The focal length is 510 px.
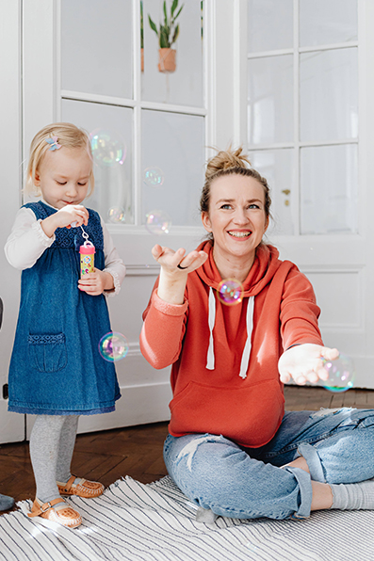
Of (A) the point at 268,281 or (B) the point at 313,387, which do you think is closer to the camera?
(A) the point at 268,281

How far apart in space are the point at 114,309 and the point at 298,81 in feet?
5.46

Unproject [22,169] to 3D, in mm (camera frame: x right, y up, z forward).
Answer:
(-576, 387, 1773)

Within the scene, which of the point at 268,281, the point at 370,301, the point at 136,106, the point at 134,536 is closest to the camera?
the point at 134,536

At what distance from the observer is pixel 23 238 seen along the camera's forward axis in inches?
47.8

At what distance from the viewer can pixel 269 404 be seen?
1265 millimetres

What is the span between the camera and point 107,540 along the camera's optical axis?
1.12 meters

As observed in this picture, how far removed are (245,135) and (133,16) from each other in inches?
28.6

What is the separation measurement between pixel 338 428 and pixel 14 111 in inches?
57.2

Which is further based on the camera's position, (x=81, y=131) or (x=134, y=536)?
(x=81, y=131)

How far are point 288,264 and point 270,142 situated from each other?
161cm

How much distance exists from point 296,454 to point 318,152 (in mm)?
1876

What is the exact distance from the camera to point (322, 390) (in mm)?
2582

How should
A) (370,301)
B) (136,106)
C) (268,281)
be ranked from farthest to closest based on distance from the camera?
(370,301) → (136,106) → (268,281)

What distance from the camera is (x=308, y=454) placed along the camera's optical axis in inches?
50.4

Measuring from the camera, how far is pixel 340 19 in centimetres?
267

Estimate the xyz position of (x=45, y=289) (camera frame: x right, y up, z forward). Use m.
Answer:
(-0.36, -0.02, 1.28)

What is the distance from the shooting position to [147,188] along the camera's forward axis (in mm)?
2025

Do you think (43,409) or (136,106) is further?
(136,106)

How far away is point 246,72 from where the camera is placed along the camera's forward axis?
240 centimetres

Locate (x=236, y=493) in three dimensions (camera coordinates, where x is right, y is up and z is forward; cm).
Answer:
(11, -46, 111)

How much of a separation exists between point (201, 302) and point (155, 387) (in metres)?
0.79

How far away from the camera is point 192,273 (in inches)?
54.7
